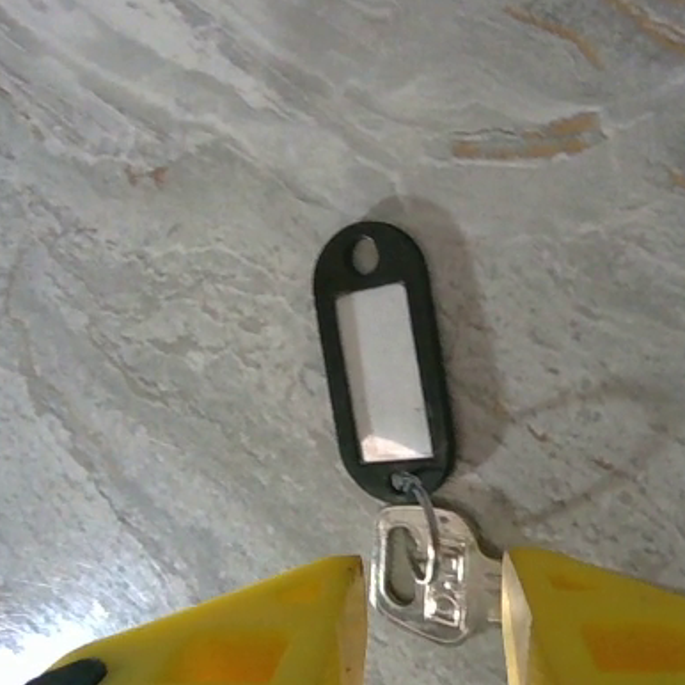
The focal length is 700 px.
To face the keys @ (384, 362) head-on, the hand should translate 0.3 in left and 0.6 in up.
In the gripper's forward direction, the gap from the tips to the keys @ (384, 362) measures 1.4 in.
